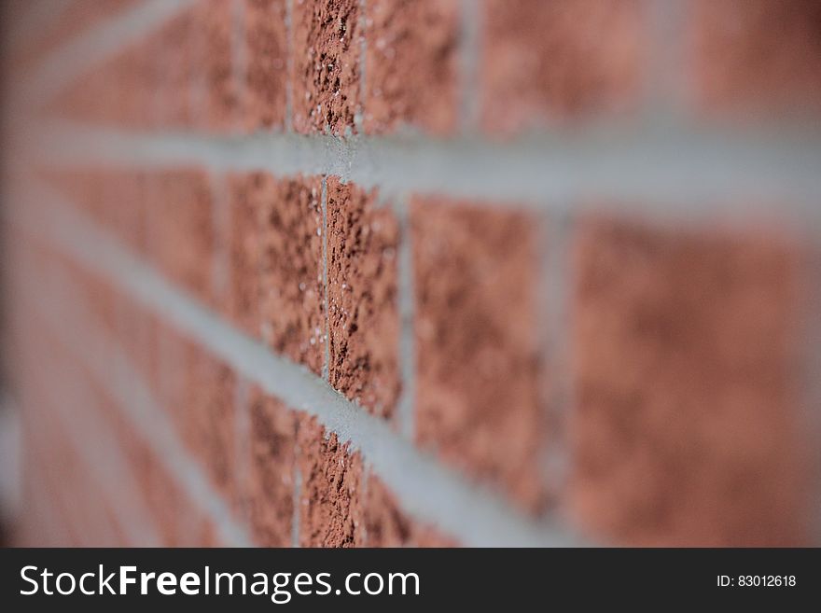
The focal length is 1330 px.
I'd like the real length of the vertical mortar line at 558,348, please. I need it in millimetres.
close to 58 millimetres
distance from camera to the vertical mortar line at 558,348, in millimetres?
Roughly 267 millimetres from the viewpoint.
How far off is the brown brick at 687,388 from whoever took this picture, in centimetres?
24.2 centimetres.
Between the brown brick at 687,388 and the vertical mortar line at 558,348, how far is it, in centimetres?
It's about 3.3 centimetres.
